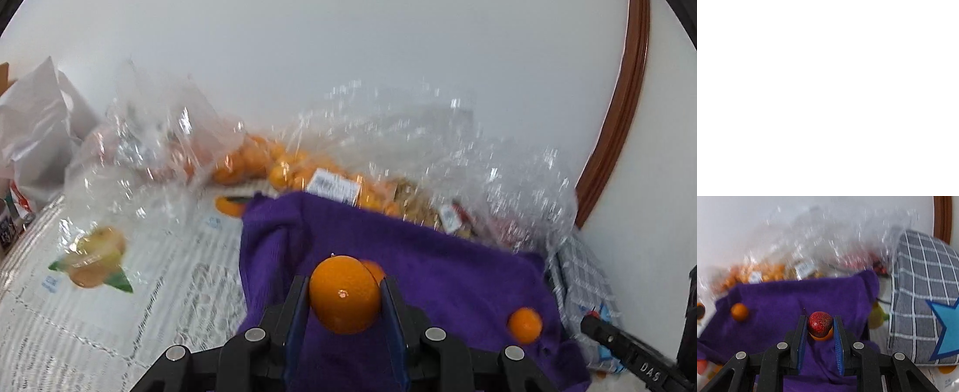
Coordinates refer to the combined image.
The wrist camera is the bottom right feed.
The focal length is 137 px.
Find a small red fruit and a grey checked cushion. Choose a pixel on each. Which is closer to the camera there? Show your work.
Small red fruit: at (819, 322), depth ≈ 11.0 cm
Grey checked cushion: at (934, 294), depth ≈ 18.5 cm
Compare the depths: 11.0 < 18.5
Answer: small red fruit
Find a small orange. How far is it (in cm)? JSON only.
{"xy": [740, 311], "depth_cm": 24.9}
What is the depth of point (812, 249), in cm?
33.2
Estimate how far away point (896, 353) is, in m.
0.07
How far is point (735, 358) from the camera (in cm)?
5.8
